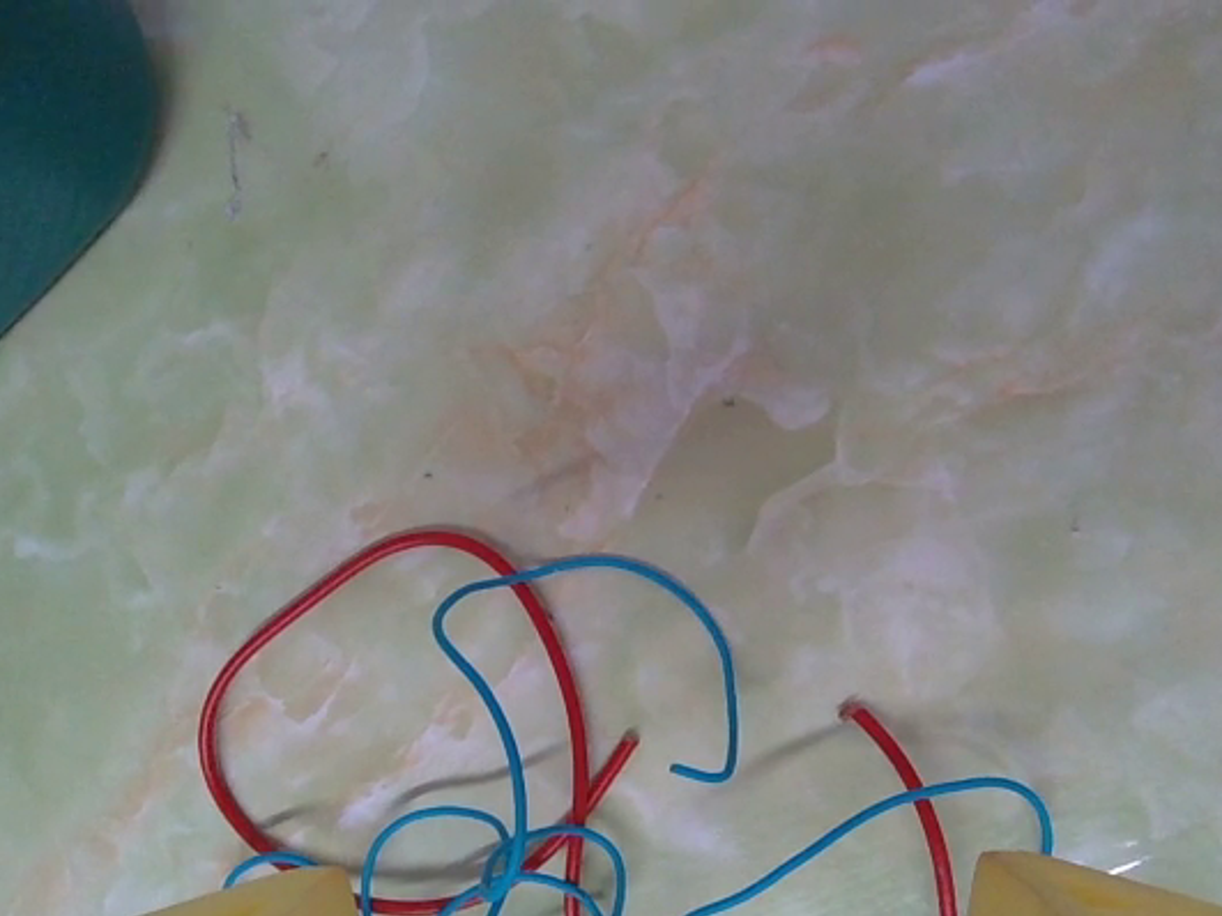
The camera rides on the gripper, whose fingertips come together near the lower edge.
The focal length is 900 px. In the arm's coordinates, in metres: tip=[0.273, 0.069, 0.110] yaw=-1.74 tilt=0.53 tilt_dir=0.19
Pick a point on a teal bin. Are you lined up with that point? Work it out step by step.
Teal bin: pixel (28, 93)
Where the gripper would land: (753, 750)
Gap right in the image ≈ -0.136 m
Gap up in the image ≈ 0.135 m
Image right, in the arm's axes = (cos(yaw), sin(yaw)) = (cos(-1.74), sin(-1.74)) = (-0.168, -0.986)
Image up, in the arm's axes = (-sin(yaw), cos(yaw)) = (0.986, -0.168)
Move = gap right * image right + gap up * image up = -0.136 * (-0.168, -0.986) + 0.135 * (0.986, -0.168) = (0.156, 0.111) m
Target = tip + move = (0.273, 0.069) + (0.156, 0.111) = (0.429, 0.180) m
Distance to move = sqrt(0.156^2 + 0.111^2) = 0.191 m
Lined up (within 0.02 m)? 0.191 >= 0.02, so no
